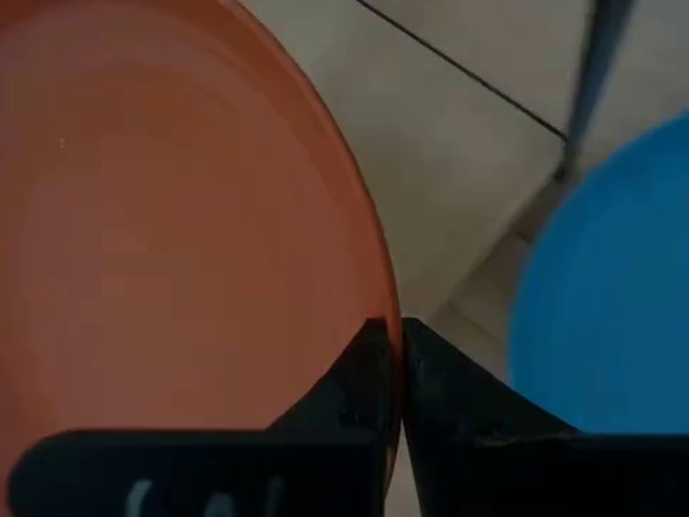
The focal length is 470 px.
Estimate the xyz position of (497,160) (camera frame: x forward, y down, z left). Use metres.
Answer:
(0.179, -0.038, -0.059)

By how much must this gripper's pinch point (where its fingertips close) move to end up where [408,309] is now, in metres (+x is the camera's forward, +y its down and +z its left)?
(0.087, 0.001, -0.014)

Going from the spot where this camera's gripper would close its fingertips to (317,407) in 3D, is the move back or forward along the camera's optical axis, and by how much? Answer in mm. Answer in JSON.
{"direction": "back", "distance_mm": 44}

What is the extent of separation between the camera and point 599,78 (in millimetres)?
199

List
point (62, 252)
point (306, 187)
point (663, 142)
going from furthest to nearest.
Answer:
1. point (663, 142)
2. point (62, 252)
3. point (306, 187)

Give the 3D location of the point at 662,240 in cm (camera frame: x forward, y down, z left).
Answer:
(18.6, -0.7, -13.1)

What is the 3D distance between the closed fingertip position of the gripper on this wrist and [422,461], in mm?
31

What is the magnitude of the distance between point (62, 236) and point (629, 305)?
0.216m

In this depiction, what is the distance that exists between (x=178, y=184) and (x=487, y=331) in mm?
157

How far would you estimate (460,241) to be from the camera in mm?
186

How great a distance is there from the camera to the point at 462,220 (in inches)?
7.31

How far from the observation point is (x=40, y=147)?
14.1cm

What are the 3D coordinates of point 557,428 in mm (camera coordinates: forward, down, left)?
(58, 22, -27)

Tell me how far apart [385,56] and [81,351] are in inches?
6.30

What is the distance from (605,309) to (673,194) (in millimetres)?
54

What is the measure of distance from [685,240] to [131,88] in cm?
20.8

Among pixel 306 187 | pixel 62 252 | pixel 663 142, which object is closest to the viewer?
pixel 306 187

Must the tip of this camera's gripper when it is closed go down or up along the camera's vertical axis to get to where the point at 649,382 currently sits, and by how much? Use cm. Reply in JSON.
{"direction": "down", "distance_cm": 3.3}

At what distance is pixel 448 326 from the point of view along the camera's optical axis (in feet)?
0.754

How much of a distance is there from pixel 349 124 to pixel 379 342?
13.7cm

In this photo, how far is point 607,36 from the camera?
0.197 meters

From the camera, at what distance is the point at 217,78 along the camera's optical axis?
0.121 meters

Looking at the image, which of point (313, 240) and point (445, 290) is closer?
point (313, 240)

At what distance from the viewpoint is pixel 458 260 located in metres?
0.187

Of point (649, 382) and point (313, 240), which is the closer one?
point (313, 240)

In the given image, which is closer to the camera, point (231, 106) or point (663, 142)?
point (231, 106)

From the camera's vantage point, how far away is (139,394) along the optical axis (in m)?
0.142
